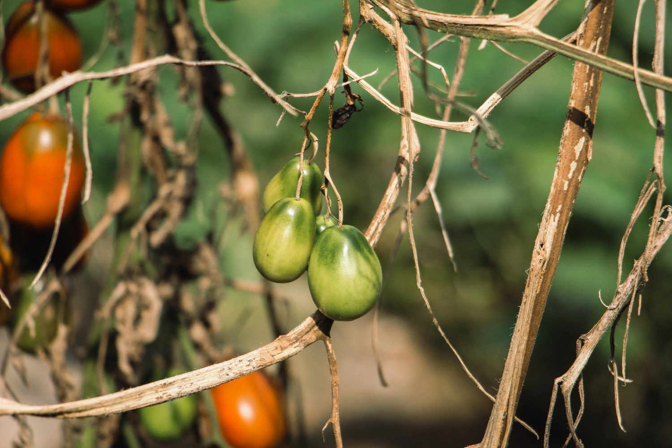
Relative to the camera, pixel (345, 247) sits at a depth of 13.4 in.
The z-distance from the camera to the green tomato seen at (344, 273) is 13.3 in.
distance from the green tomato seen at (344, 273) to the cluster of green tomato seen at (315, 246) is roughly 1.1 in
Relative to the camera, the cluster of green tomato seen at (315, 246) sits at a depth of 14.1 in.
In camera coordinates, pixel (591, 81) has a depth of 12.9 in.
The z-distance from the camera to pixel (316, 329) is 13.5 in.
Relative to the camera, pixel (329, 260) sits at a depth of 13.5 in.
